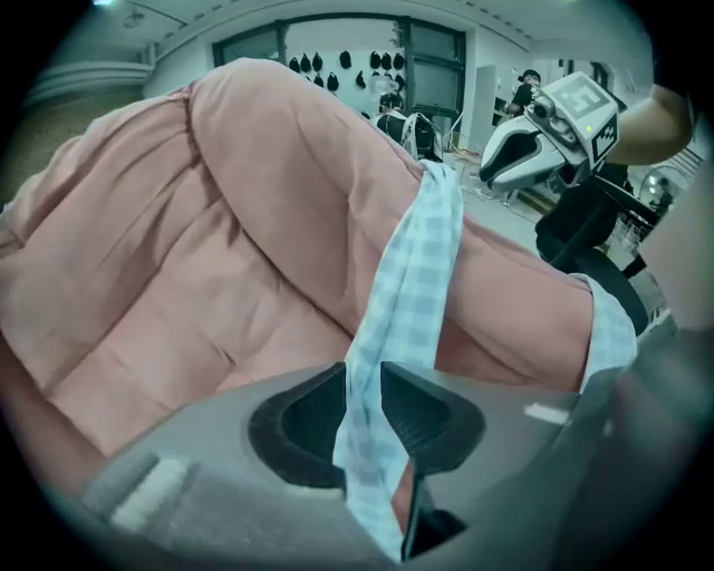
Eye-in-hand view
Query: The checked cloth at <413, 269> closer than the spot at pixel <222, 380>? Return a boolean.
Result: True
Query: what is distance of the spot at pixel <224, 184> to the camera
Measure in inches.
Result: 5.8in, roughly.
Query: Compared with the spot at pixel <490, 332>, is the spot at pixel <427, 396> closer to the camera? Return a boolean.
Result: True
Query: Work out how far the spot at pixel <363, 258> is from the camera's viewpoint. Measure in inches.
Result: Roughly 6.7in.
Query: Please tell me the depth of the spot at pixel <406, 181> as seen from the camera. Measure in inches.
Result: Maybe 5.6in.
